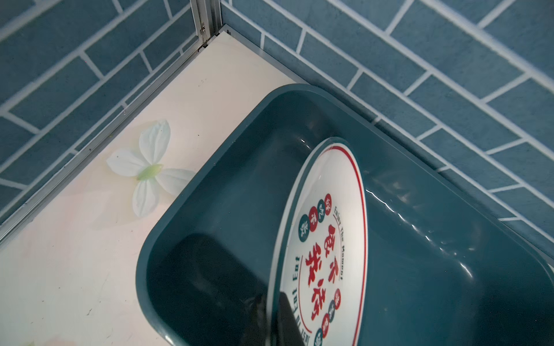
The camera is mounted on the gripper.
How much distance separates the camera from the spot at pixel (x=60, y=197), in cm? 21.8 centimetres
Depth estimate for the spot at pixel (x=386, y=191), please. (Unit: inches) 9.5 inches
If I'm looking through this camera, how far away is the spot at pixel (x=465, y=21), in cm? 17.2 centimetres
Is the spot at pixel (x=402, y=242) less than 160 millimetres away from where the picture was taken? no
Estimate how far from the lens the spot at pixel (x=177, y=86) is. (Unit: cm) 26.9 centimetres
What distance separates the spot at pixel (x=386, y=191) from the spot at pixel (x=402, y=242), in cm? 6.8 centimetres
